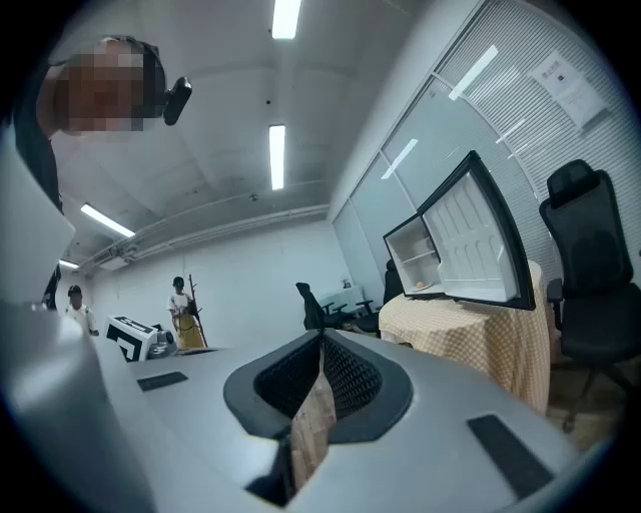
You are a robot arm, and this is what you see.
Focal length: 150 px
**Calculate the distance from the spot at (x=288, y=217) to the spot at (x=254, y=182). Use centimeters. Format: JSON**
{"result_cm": 111.0}

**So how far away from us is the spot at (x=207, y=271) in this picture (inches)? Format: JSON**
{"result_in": 118.3}

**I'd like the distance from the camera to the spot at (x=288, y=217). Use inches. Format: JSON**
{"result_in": 133.7}

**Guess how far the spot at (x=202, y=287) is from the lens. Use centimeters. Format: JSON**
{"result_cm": 289.1}

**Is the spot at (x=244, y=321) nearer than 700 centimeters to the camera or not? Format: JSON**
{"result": true}

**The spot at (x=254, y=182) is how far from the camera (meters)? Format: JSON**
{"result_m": 3.018}

